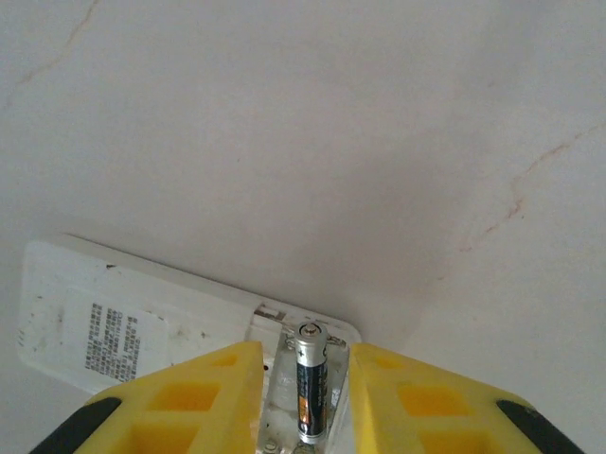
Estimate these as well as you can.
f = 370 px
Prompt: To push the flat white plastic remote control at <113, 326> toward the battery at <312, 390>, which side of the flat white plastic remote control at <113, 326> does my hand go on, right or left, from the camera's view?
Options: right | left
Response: left

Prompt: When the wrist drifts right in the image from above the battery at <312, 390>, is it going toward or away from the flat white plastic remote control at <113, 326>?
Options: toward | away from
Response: away from

